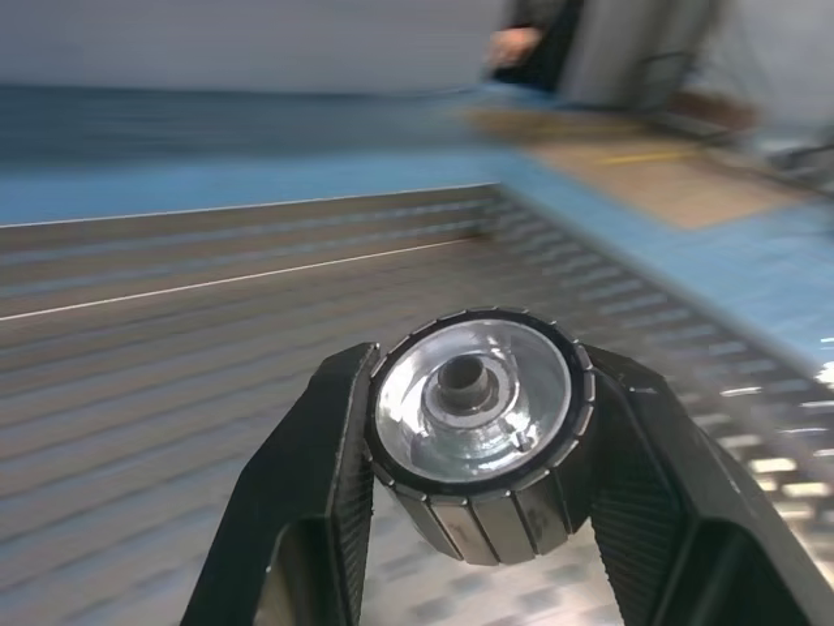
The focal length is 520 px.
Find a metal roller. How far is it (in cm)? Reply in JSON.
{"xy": [478, 436], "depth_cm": 7.8}
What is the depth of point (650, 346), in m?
0.277
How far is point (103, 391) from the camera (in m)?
0.194
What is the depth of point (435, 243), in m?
0.350
